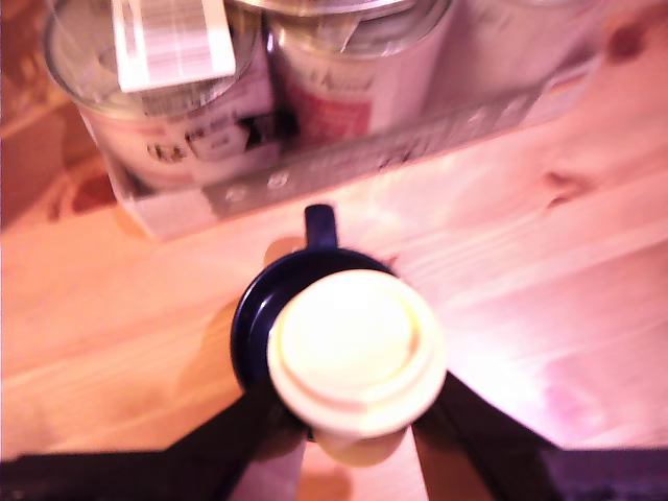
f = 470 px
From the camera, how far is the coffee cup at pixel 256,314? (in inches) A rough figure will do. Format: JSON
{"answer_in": 8}
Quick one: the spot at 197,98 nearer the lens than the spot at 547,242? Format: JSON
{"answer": true}
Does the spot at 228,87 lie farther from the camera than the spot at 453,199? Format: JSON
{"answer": false}
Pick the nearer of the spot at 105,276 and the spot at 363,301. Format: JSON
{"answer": "spot at 363,301"}
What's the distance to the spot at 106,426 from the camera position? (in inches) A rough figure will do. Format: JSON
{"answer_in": 11}
